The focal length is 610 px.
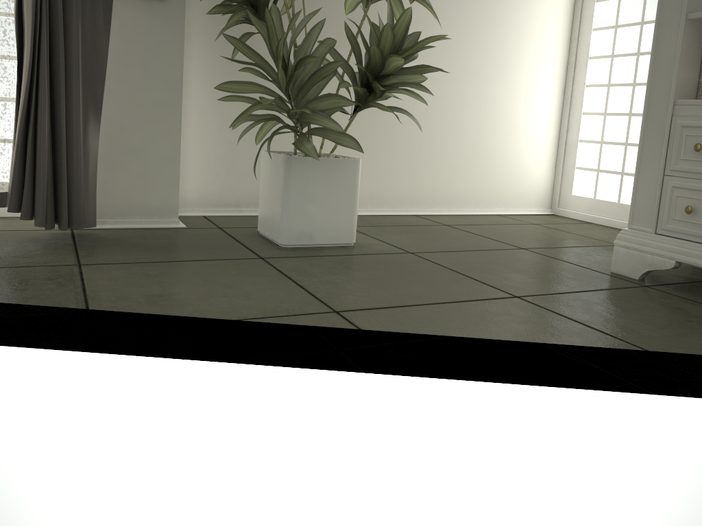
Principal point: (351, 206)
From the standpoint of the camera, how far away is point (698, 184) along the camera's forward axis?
6.69 feet

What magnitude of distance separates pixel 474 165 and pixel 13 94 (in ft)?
8.01

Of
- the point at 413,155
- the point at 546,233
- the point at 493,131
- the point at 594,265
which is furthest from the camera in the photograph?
the point at 493,131

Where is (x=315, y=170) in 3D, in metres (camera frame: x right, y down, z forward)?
(-0.14, -0.13, 2.33)

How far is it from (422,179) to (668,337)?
2.03 m

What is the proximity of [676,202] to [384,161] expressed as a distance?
1.59 meters

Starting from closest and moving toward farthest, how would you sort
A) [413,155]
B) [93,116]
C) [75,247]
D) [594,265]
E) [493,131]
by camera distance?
[75,247] < [93,116] < [594,265] < [413,155] < [493,131]

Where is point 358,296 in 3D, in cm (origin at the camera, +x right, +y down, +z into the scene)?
(2, 26, 173)

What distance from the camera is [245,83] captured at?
7.01 feet

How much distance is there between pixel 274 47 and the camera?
2135 mm

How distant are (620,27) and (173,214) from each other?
2.72m

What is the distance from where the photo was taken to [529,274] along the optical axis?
2177mm

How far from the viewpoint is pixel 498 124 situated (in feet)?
12.0

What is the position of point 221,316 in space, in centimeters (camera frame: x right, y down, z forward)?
(-32, 27, 148)

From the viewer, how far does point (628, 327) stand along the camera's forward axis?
5.33 ft

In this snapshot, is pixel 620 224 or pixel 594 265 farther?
pixel 620 224

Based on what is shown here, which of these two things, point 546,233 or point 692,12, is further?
point 546,233

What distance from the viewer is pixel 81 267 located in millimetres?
1836

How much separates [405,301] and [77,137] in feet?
4.35

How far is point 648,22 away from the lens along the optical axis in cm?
335

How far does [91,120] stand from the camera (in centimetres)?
224

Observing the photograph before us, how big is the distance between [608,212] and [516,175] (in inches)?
22.8

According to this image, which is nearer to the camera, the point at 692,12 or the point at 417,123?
the point at 692,12
